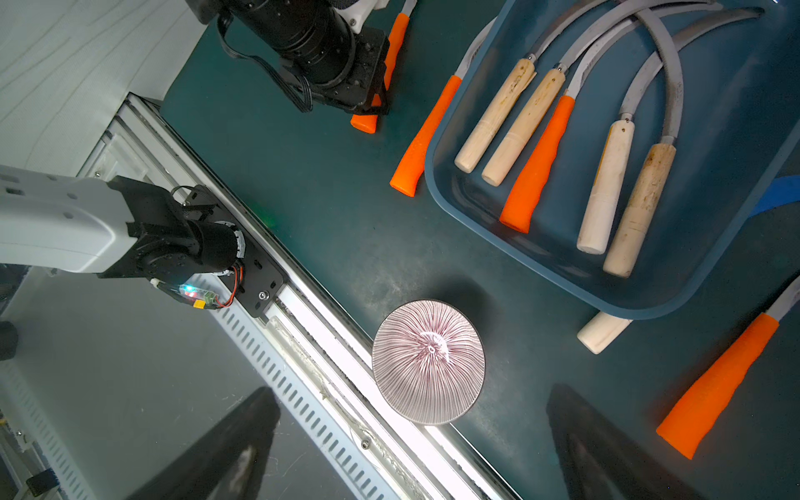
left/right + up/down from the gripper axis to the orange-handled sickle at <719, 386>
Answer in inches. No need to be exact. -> Move the gripper 12 inches right and 5 inches down.
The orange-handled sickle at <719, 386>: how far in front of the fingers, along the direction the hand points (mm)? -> The orange-handled sickle at <719, 386> is 120 millimeters ahead.
